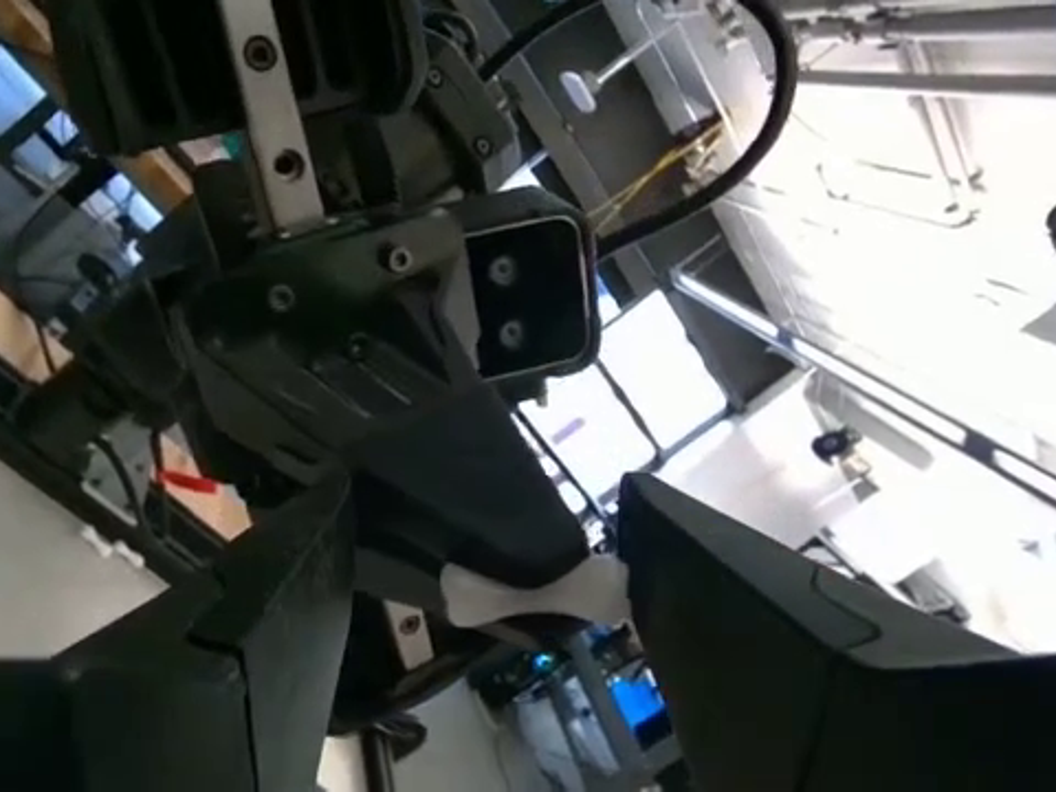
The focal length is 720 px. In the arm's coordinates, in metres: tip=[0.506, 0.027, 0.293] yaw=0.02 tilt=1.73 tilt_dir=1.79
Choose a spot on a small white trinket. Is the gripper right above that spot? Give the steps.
Small white trinket: at (511, 592)
Going straight down, the gripper lands at: (505, 514)
Gap right in the picture ≈ 0.007 m
Gap up in the picture ≈ -0.011 m
Picture right, in the arm's axes = (cos(yaw), sin(yaw)) = (cos(0.02), sin(0.02)) = (1.000, 0.020)
Picture up, in the arm's axes = (-sin(yaw), cos(yaw)) = (-0.020, 1.000)
Move = gap right · picture right + gap up · picture up = 0.007 · (1.000, 0.020) + (-0.011) · (-0.020, 1.000) = (0.007, -0.011) m
Goal = tip + move = (0.506, 0.027) + (0.007, -0.011) = (0.513, 0.016) m
Length of the move = √(0.007² + (-0.011)²) = 0.013 m
Lined up (within 0.02 m)? 0.013 < 0.02, so yes
